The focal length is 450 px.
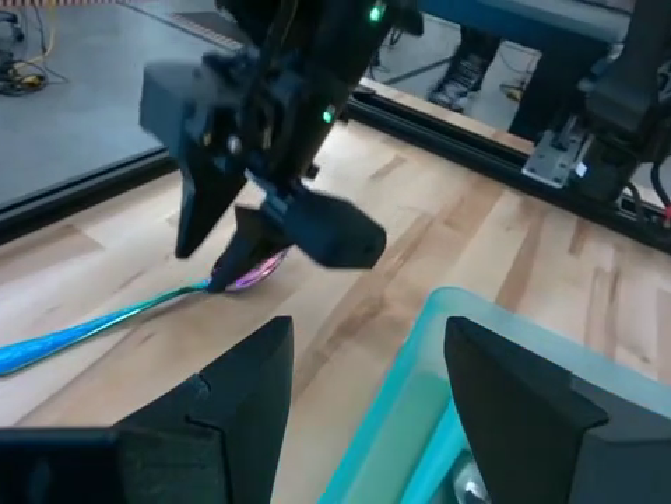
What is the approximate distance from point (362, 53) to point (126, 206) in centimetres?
24.5

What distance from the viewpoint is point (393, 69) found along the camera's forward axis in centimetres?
348.0

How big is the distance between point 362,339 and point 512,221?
0.261 metres

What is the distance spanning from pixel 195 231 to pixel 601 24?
32.35 inches

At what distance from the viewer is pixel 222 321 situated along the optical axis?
1.006 feet

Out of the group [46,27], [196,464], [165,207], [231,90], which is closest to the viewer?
[196,464]

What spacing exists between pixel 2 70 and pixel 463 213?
2.832 meters

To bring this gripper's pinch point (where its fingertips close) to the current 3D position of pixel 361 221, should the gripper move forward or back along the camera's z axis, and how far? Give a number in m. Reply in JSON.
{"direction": "forward", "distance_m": 0.139}

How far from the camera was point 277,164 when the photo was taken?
10.03 inches

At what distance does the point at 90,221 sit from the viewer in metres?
0.357

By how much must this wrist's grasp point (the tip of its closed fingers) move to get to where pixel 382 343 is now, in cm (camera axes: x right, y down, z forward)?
(2.4, 4.4, 20.9)

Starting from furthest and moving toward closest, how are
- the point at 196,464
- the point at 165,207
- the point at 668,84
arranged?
the point at 668,84 → the point at 165,207 → the point at 196,464

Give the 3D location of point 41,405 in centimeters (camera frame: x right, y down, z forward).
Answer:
(-15.7, 8.2, 23.7)

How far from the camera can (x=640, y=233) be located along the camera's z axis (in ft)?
1.656

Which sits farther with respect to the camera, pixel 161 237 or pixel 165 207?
pixel 165 207

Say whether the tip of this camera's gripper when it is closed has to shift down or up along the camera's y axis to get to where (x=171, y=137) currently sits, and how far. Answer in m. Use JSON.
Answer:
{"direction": "up", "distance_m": 0.077}

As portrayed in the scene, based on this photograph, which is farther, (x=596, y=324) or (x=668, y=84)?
(x=668, y=84)

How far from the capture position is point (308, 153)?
261 millimetres

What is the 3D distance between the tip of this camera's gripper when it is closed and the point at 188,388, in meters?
0.051

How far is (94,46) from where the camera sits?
9.520ft

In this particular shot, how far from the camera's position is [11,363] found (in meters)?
0.248

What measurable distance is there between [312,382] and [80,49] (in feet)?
10.869

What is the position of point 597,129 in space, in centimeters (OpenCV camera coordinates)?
(28.8, -13.4, 49.8)

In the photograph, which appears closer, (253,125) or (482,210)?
(253,125)

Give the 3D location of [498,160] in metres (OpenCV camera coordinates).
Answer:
(0.203, -0.114, 0.568)

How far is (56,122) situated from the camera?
2096 millimetres

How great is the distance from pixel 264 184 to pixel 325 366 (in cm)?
12.2
